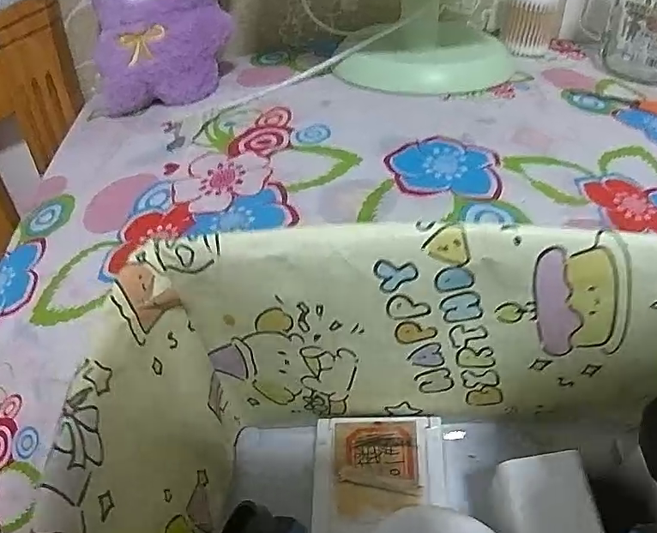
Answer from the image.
* **less depth (the surface at [297, 255] vs the surface at [629, 41]):** the surface at [297, 255]
* **the surface at [276, 190] z-depth:** 337 mm
* **nearer to lens (the surface at [619, 78] / the surface at [521, 174]):** the surface at [521, 174]
* **larger camera distance the surface at [454, 277] or the surface at [476, 28]:** the surface at [476, 28]
* **the surface at [629, 41] distance from the surface at [476, 28]:** 158 mm
